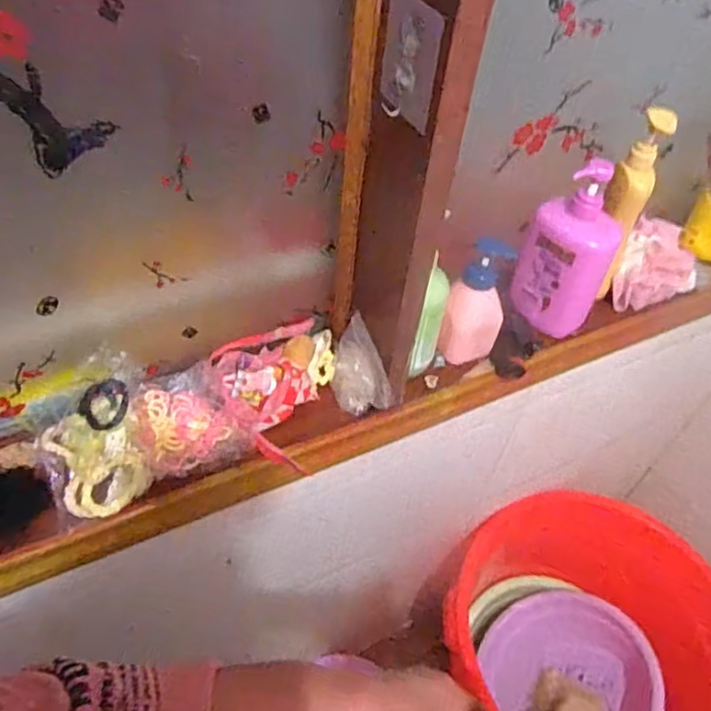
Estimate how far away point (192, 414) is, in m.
0.605
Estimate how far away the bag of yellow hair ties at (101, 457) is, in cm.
58.7
